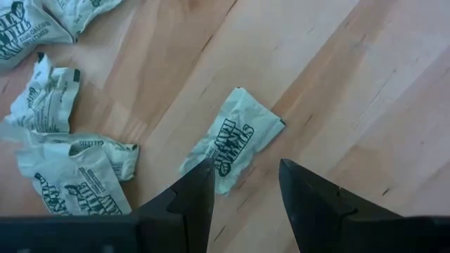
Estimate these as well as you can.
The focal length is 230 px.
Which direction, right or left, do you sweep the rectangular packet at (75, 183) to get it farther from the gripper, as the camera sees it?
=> Left.
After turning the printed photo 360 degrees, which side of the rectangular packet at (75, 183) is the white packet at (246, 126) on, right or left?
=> Right.
